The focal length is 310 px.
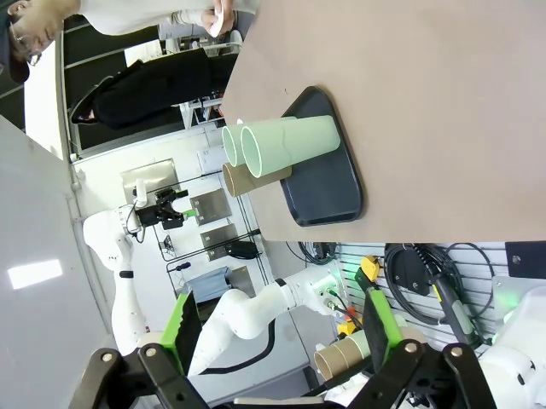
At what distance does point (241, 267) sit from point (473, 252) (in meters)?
3.861

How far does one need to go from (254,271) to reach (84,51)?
421.7cm

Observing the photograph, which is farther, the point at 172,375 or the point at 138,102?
the point at 138,102

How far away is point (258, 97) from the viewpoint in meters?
0.813

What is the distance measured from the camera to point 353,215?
1.792 feet

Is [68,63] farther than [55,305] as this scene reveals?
Yes

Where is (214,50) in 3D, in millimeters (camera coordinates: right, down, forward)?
(-630, -1701, 2923)

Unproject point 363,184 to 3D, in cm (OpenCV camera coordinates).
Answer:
(15.1, -4.7, 51.1)

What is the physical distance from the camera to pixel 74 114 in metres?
2.020

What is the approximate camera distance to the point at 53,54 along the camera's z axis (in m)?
3.350

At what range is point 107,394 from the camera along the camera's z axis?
0.069 metres

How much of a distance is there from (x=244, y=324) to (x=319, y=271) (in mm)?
308

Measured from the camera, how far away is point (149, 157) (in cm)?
402.5

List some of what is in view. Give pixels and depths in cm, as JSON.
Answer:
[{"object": "cups", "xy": [290, 145], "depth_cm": 48.5}]

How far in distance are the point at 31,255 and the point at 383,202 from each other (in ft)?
9.252

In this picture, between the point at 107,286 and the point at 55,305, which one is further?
the point at 107,286

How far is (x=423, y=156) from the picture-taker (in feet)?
1.206

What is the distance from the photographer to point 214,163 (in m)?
4.276
